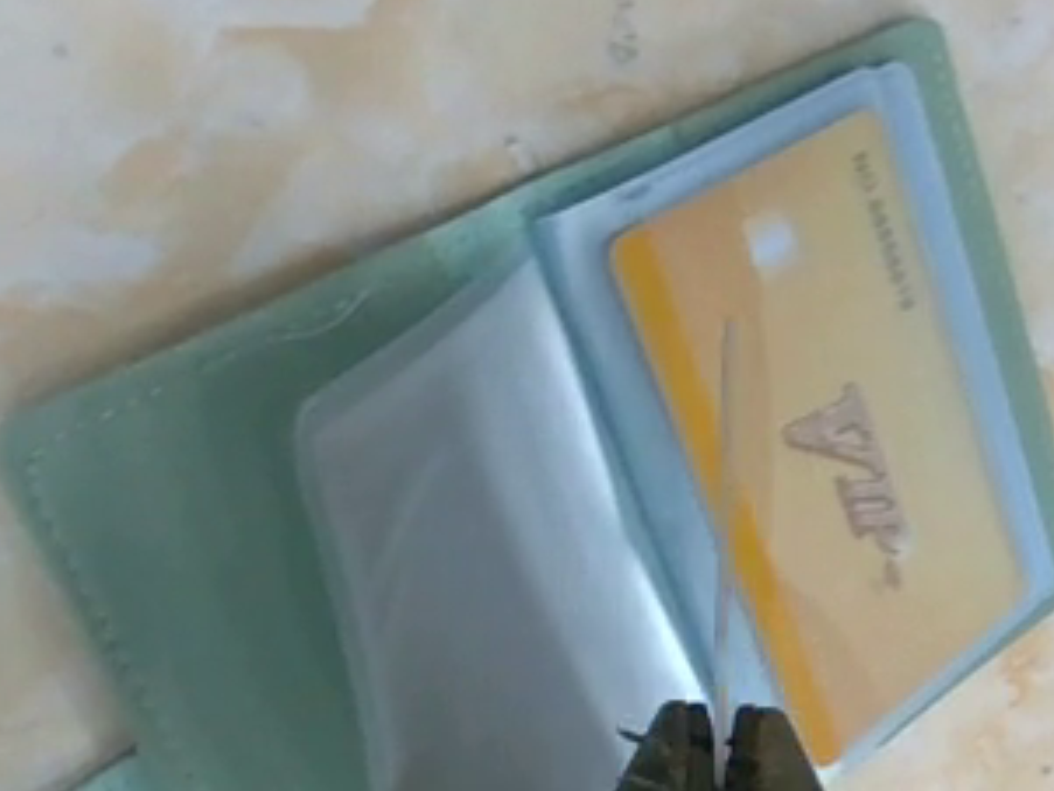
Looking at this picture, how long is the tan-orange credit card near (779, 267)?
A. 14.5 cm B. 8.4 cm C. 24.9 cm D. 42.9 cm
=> B
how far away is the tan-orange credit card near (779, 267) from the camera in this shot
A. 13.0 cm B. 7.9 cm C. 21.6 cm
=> C
